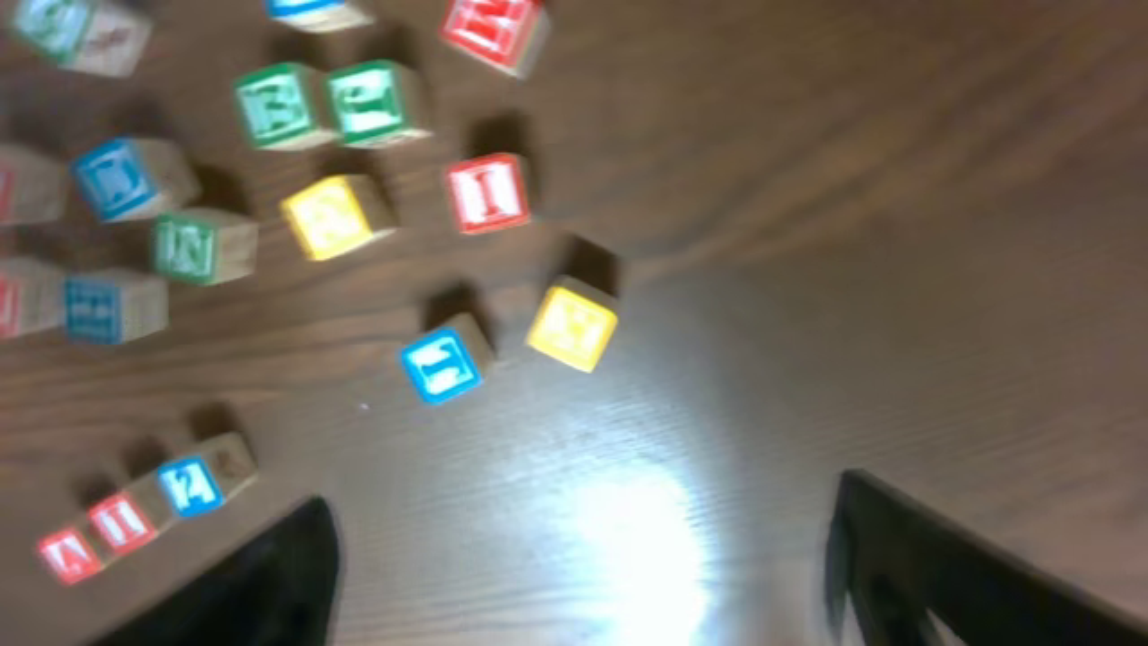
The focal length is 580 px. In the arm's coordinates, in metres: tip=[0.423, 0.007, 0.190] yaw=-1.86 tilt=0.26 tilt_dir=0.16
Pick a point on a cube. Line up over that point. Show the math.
Cube: at (576, 322)
Where the gripper would land: (613, 325)
Gap right in the image: about -0.016 m
Gap up in the image: about 0.001 m
Image right, in the arm's axes = (cos(yaw), sin(yaw)) = (cos(-1.86), sin(-1.86)) = (-0.285, -0.958)
Image up, in the arm's axes = (-sin(yaw), cos(yaw)) = (0.958, -0.285)
Move = gap right * image right + gap up * image up = -0.016 * (-0.285, -0.958) + 0.001 * (0.958, -0.285) = (0.006, 0.015) m
Target = tip + move = (0.423, 0.007) + (0.006, 0.015) = (0.429, 0.022) m
Length of the move = sqrt(0.006^2 + 0.015^2) = 0.016 m
Lined up already (within 0.02 m)? 0.016 < 0.02, so yes
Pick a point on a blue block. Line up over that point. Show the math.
Blue block: at (436, 359)
Where the gripper would land: (613, 325)
Gap right in the image: about -0.082 m
Gap up in the image: about -0.019 m
Image right, in the arm's axes = (cos(yaw), sin(yaw)) = (cos(-1.86), sin(-1.86)) = (-0.285, -0.958)
Image up, in the arm's axes = (-sin(yaw), cos(yaw)) = (0.958, -0.285)
Move = gap right * image right + gap up * image up = -0.082 * (-0.285, -0.958) + (-0.019) * (0.958, -0.285) = (0.005, 0.084) m
Target = tip + move = (0.423, 0.007) + (0.005, 0.084) = (0.428, 0.091) m
Length of the move = sqrt(0.005^2 + 0.084^2) = 0.084 m
Lined up already (within 0.02 m)? 0.084 >= 0.02, so no
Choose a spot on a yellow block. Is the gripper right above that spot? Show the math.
Yellow block: at (320, 209)
Where the gripper would land: (613, 325)
Gap right in the image: about -0.132 m
Gap up in the image: about 0.050 m
Image right, in the arm's axes = (cos(yaw), sin(yaw)) = (cos(-1.86), sin(-1.86)) = (-0.285, -0.958)
Image up, in the arm's axes = (-sin(yaw), cos(yaw)) = (0.958, -0.285)
Move = gap right * image right + gap up * image up = -0.132 * (-0.285, -0.958) + 0.050 * (0.958, -0.285) = (0.086, 0.112) m
Target = tip + move = (0.423, 0.007) + (0.086, 0.112) = (0.509, 0.119) m
Length of the move = sqrt(0.086^2 + 0.112^2) = 0.141 m
Lined up (within 0.02 m)? 0.141 >= 0.02, so no
